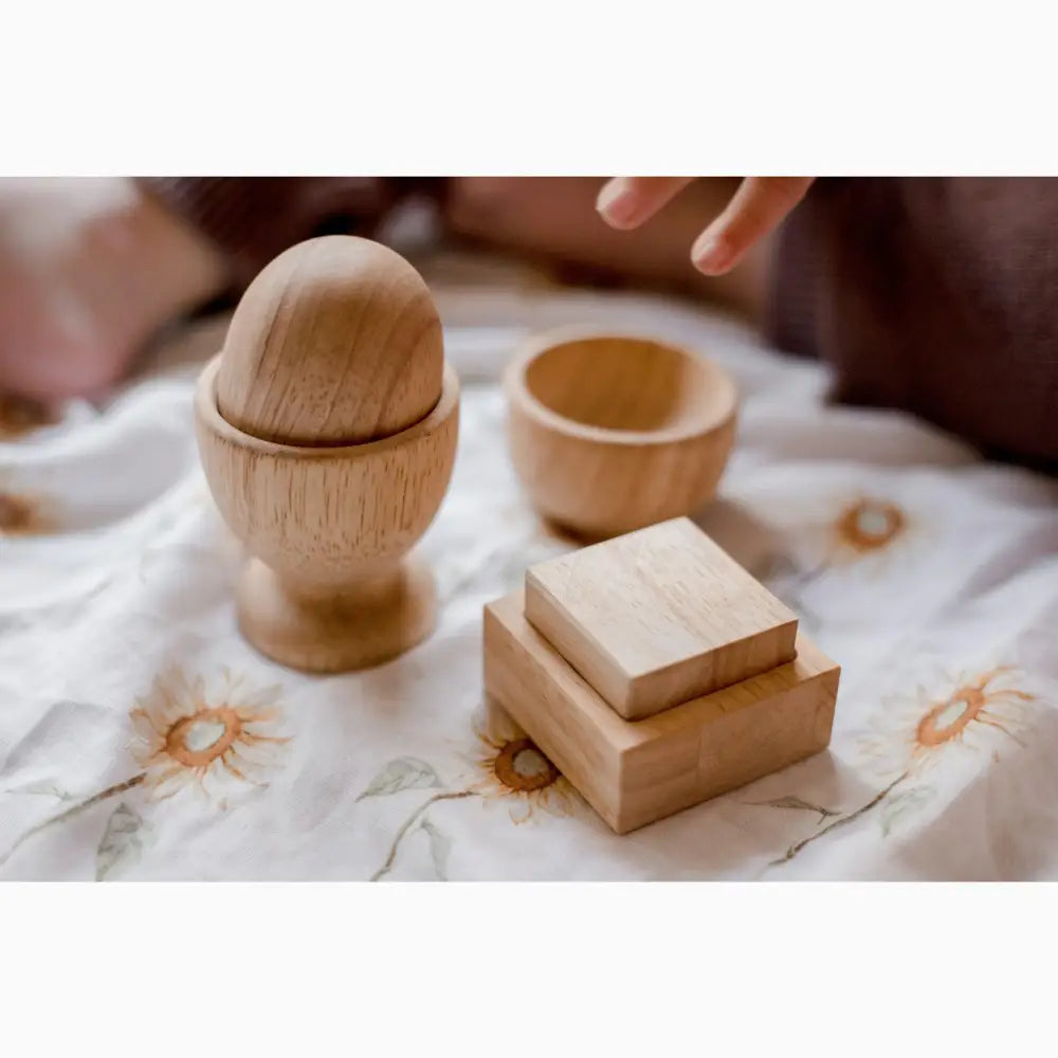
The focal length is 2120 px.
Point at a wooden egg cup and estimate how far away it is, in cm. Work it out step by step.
Position in the image: (330, 533)
Opposite edges: (218, 356), (366, 667)
Span in pixels = √((366 − 218)² + (667 − 356)²) = 344 px
Actual span ≈ 6.7 cm
Depth = focal length × actual span ÷ span in pixels = 2120 × 6.7 ÷ 344 = 41.3 cm
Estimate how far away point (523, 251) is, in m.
0.585
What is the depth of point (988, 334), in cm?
48.5
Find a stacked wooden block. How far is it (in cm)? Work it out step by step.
Position in the image: (656, 673)
Opposite edges: (485, 628), (831, 717)
Span in pixels = √((831 − 485)² + (717 − 628)²) = 357 px
Actual span ≈ 6.8 cm
Depth = focal length × actual span ÷ span in pixels = 2120 × 6.8 ÷ 357 = 40.4 cm
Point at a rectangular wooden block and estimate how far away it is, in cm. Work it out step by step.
Position in the image: (659, 741)
Opposite edges: (488, 693), (824, 747)
Span in pixels = √((824 − 488)² + (747 − 693)²) = 340 px
Actual span ≈ 6.5 cm
Depth = focal length × actual span ÷ span in pixels = 2120 × 6.5 ÷ 340 = 40.5 cm
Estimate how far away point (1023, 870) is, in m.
0.394
